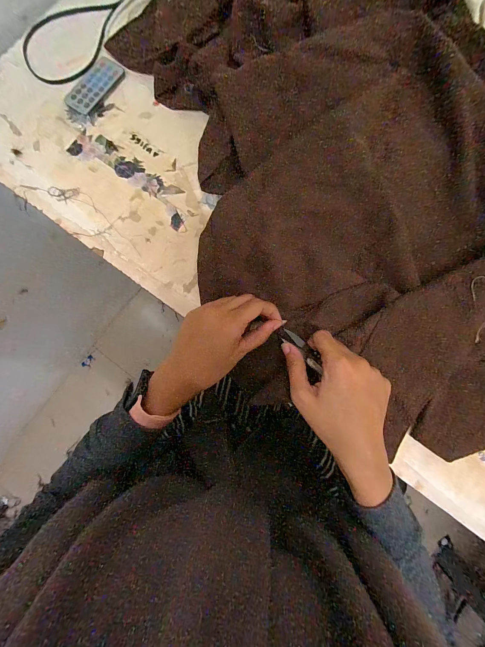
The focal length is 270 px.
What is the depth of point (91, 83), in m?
0.36
